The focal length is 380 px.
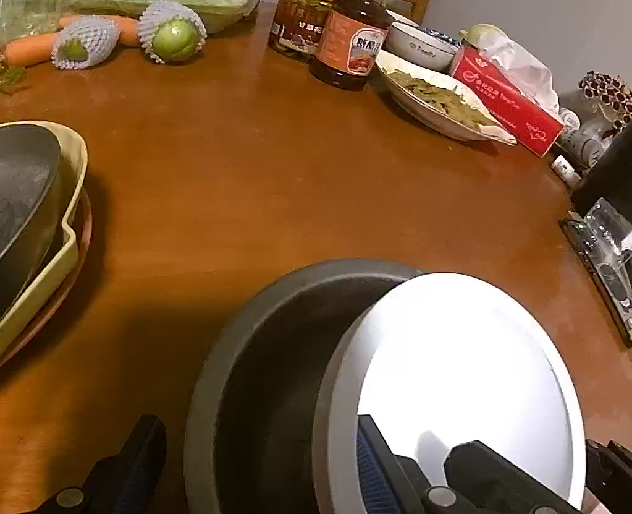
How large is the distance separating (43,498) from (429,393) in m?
0.150

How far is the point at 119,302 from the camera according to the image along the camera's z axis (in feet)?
0.480

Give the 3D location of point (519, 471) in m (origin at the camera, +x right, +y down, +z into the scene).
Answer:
(0.067, 0.062, 0.092)

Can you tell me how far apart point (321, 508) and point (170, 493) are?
6.8 centimetres

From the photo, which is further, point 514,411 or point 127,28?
point 127,28

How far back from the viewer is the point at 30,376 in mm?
112

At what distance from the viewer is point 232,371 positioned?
0.330 ft

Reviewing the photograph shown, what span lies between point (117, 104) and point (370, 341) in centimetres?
25.9

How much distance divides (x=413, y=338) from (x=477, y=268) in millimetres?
153

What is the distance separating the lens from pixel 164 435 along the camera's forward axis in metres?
0.096

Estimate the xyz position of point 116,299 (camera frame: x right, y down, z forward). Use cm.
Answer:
(-8.6, 1.6, 14.7)

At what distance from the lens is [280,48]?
1.289 feet

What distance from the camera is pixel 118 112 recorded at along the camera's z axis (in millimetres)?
237

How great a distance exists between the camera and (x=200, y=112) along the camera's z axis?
26.2 centimetres

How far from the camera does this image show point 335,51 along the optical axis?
339mm

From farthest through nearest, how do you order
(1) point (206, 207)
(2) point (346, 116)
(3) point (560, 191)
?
(3) point (560, 191)
(2) point (346, 116)
(1) point (206, 207)

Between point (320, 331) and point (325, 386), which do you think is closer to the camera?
point (325, 386)

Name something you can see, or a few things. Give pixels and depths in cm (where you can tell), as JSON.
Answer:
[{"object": "tissue box", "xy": [503, 98], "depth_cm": 45.6}, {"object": "yellow dish", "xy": [47, 276], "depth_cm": 9.5}, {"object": "round wooden table", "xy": [233, 188], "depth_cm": 21.5}, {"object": "large grey metal bowl", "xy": [263, 418]}, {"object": "sauce bottle", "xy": [353, 36], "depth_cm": 32.3}, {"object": "silver metal plate", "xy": [467, 380], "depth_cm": 13.4}]
